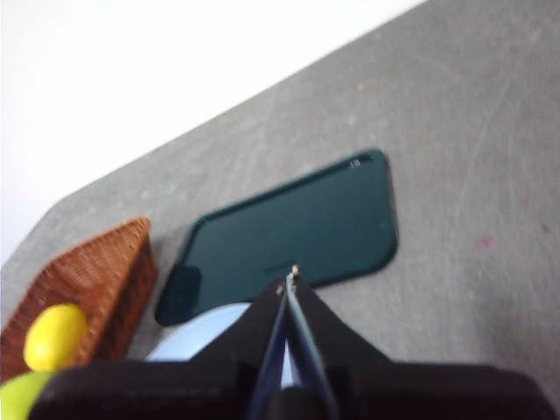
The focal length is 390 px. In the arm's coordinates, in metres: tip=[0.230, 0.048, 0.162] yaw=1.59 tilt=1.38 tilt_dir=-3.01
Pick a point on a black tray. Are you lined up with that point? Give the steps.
Black tray: at (289, 231)
Where the gripper would land, going straight down: below the image
Gap right in the image ~ -0.068 m
Gap up in the image ~ 0.230 m
Image right, in the arm's axes = (cos(yaw), sin(yaw)) = (cos(1.59), sin(1.59)) = (-0.019, 1.000)
Image up, in the arm's axes = (-sin(yaw), cos(yaw)) = (-1.000, -0.019)
Move = gap right * image right + gap up * image up = -0.068 * (-0.019, 1.000) + 0.230 * (-1.000, -0.019) = (-0.229, -0.072) m
Target = tip + move = (0.230, 0.048) + (-0.229, -0.072) = (0.001, -0.024) m
Length of the move = sqrt((-0.229)**2 + (-0.072)**2) = 0.240 m
Lined up (within 0.02 m)? 0.240 >= 0.02, so no
